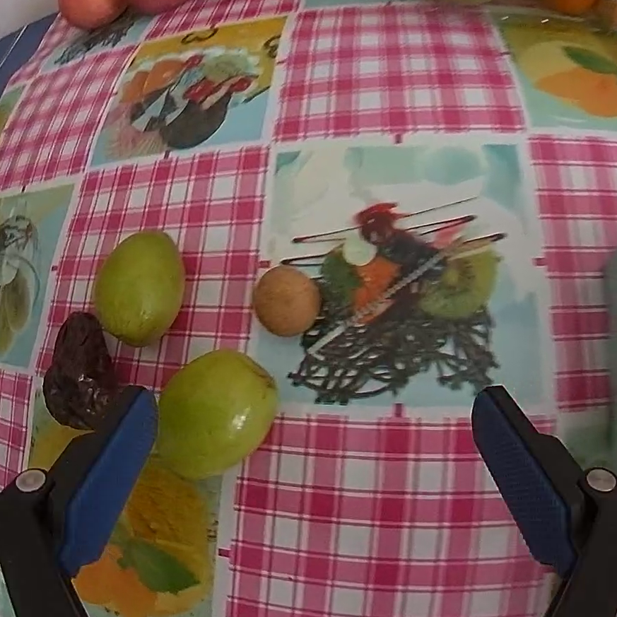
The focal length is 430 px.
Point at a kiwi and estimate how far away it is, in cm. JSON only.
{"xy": [464, 286], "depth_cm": 16.6}
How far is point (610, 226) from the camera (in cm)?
15.8
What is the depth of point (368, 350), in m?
0.17
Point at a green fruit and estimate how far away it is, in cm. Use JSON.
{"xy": [138, 286], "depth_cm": 16.2}
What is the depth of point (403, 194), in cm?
18.4
